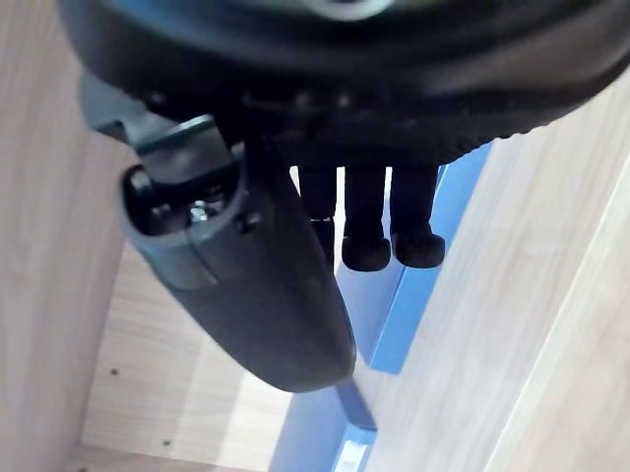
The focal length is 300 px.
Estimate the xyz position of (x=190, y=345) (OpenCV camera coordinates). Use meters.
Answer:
(-0.216, 0.176, 0.481)

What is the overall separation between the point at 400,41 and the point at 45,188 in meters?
0.369

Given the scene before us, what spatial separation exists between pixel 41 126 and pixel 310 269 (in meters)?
0.332

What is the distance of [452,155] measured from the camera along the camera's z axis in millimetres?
79

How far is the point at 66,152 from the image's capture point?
0.985 feet

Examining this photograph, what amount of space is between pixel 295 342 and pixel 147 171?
5.2cm

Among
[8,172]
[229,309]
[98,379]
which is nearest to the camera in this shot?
[229,309]

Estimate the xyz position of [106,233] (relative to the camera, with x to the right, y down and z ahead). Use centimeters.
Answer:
(-29.7, -0.5, 40.5)

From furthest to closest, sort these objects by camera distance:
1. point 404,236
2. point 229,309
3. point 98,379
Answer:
point 98,379
point 404,236
point 229,309

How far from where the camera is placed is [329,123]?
5.5cm

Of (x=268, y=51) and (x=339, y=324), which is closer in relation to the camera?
(x=268, y=51)

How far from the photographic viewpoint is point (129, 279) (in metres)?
0.455

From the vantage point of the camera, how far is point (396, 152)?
74 mm

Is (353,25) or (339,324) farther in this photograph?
(339,324)

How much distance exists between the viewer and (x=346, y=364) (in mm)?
93

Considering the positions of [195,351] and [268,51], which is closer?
[268,51]

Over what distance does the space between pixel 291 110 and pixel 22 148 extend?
0.319 meters

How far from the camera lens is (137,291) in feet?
1.504

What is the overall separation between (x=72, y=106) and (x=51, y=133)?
0.125 feet

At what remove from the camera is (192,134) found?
5.0 centimetres

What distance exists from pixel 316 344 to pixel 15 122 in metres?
0.313

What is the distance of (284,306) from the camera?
68 mm

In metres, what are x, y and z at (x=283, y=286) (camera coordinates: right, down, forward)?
(-0.009, 0.011, 0.065)
